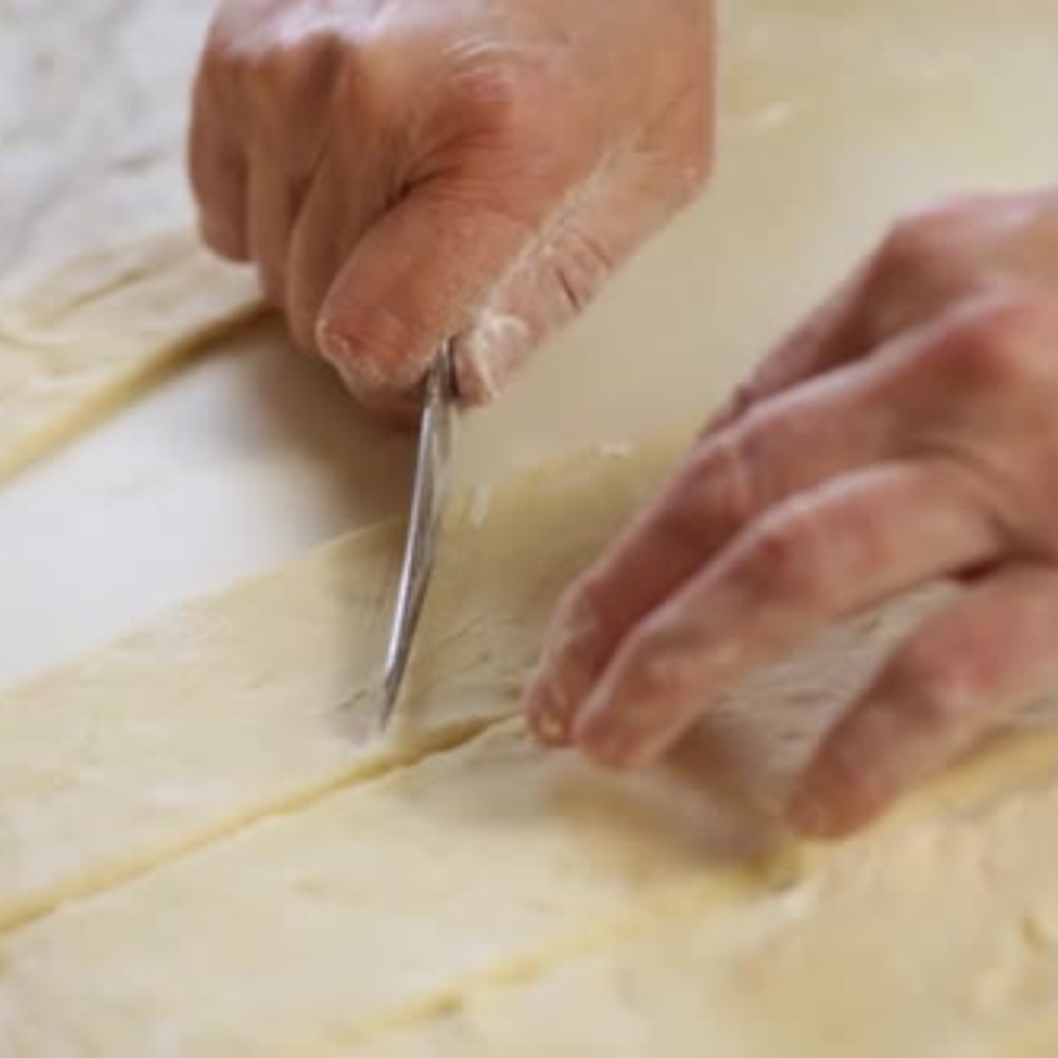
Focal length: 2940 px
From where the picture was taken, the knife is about 55.9 cm away.
